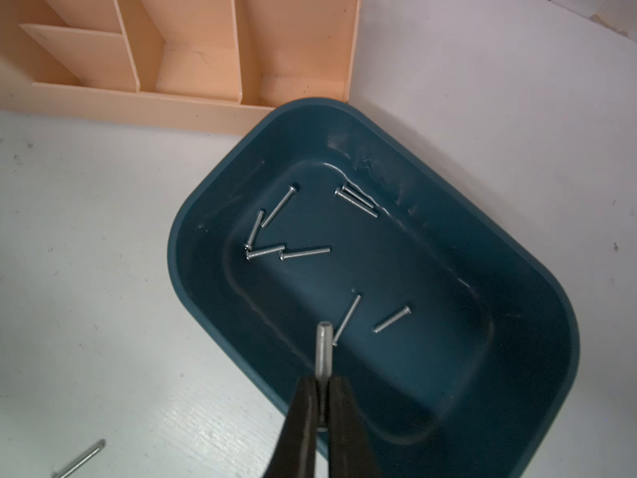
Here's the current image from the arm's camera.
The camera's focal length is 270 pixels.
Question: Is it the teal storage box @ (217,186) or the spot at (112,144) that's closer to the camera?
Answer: the teal storage box @ (217,186)

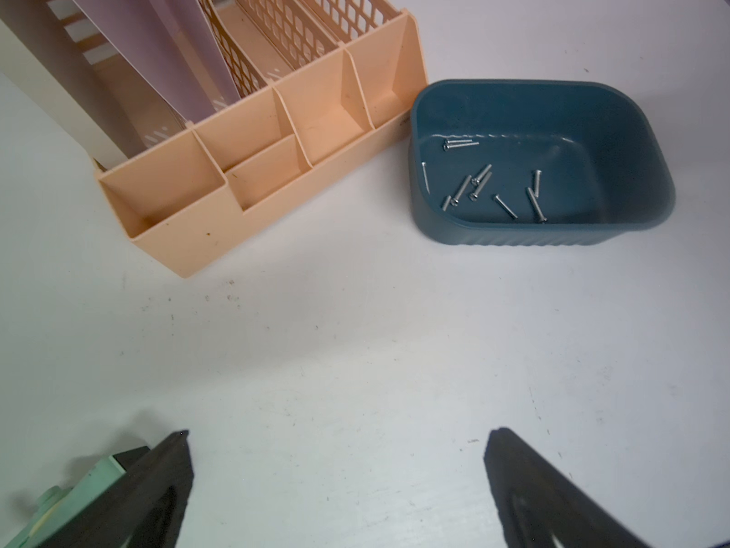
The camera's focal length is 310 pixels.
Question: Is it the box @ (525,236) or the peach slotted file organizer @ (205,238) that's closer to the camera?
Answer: the peach slotted file organizer

